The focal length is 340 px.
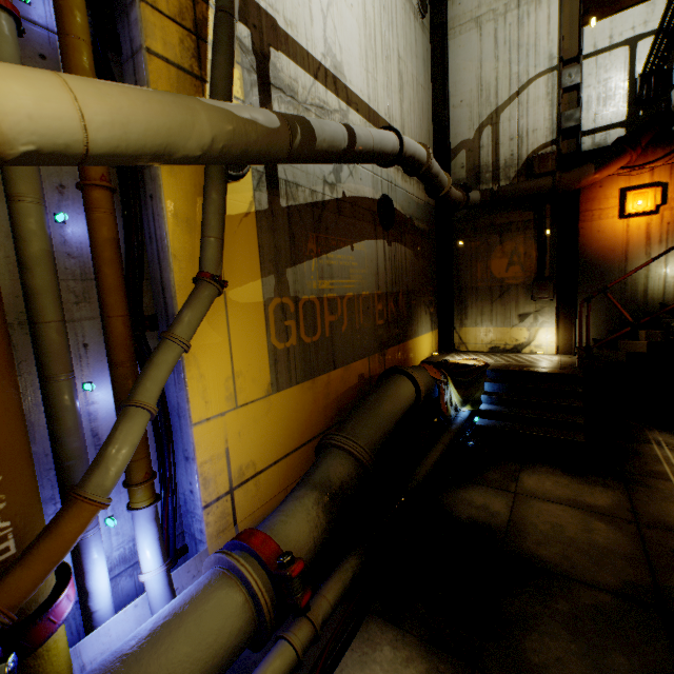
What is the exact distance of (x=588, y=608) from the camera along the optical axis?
3.49 m

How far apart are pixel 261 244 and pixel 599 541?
19.7ft

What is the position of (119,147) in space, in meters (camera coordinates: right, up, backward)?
(-1.45, 1.26, -2.24)

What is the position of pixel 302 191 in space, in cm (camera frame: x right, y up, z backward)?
(-56, 240, -555)

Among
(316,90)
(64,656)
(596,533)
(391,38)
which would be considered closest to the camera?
(64,656)

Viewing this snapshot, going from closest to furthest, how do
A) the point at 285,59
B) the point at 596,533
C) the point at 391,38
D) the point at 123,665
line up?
the point at 123,665, the point at 596,533, the point at 285,59, the point at 391,38

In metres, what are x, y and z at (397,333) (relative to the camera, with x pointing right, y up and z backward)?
(1.58, 0.10, -8.82)

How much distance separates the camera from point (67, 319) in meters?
3.32

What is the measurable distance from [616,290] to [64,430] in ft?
38.7

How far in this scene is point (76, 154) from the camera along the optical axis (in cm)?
208

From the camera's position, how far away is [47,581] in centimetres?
275

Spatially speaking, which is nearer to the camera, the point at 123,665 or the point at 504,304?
the point at 123,665

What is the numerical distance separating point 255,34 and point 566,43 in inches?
355

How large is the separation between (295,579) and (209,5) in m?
6.48

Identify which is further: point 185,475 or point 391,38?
point 391,38

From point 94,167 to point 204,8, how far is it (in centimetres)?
258

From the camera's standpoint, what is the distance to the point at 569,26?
28.8 ft

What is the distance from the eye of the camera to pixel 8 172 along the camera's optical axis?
8.82 feet

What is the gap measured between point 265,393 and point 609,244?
32.2 ft

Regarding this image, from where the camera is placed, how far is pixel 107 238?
3.23 meters

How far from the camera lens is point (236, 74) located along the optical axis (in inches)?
173

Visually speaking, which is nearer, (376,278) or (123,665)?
(123,665)

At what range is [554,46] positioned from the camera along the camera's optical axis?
904 cm
